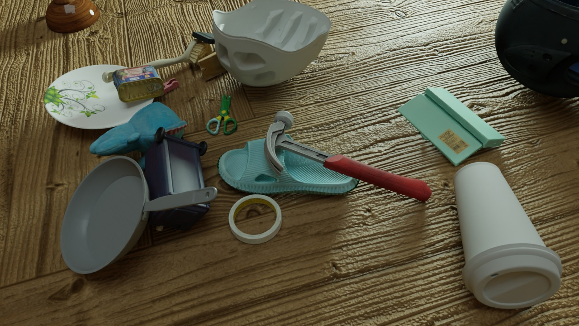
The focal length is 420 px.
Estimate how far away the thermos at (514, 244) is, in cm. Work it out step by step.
Edges: (459, 169), (547, 300)
Actual size across the view: about 25.0 cm
Size in the image = sqrt((547 - 459)^2 + (300 - 169)^2) = 158 px
Depth = focal length * actual size / size in the image = 420 * 25.0 / 158 = 66.5 cm
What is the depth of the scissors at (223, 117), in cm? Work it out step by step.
Edges: (224, 94), (224, 134)
Actual size across the view: about 8.9 cm
Size in the image = 134 - 94 = 40 px
Depth = focal length * actual size / size in the image = 420 * 8.9 / 40 = 93.5 cm
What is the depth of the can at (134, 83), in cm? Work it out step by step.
Edges: (115, 87), (162, 79)
Actual size across the view: about 10.6 cm
Size in the image = sqrt((162 - 115)^2 + (87 - 79)^2) = 48 px
Depth = focal length * actual size / size in the image = 420 * 10.6 / 48 = 92.8 cm
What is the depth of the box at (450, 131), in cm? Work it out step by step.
Edges: (428, 87), (494, 147)
Actual size across the view: about 18.6 cm
Size in the image = sqrt((494 - 428)^2 + (147 - 87)^2) = 89 px
Depth = focal length * actual size / size in the image = 420 * 18.6 / 89 = 87.8 cm
